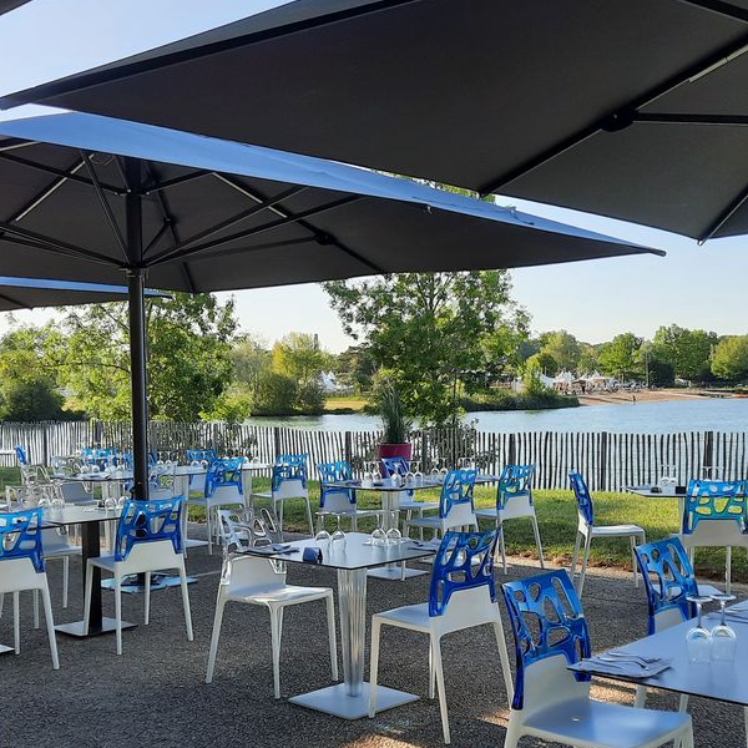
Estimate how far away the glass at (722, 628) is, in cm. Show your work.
Edge pixels: (721, 597), (724, 661)
Actual size ~ 17.8 cm
Size in pixels = sqrt((724 - 721)**2 + (661 - 597)**2) = 64 px
Focal length ~ 1080 px
Distance = focal length * actual size / size in pixels = 1080 * 17.8 / 64 = 300.4 cm
